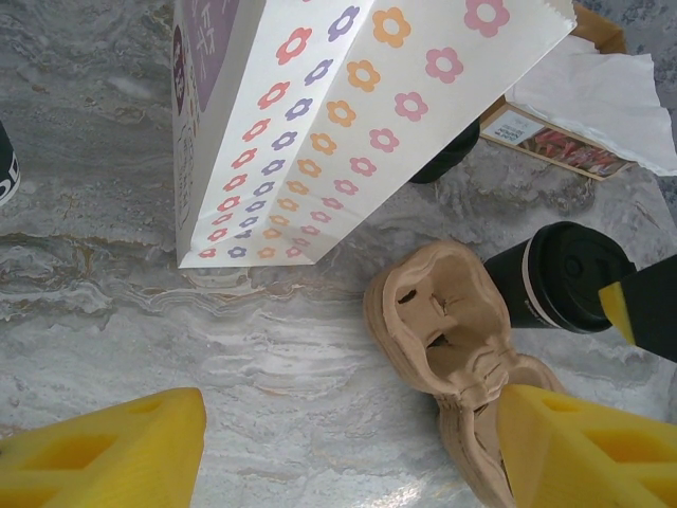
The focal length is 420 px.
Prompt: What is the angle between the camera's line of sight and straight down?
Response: 27 deg

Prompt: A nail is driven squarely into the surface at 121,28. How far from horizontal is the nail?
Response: 90 deg

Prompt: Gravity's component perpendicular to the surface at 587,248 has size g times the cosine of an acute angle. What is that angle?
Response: 9 deg

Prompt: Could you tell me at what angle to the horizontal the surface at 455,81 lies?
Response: 90 deg

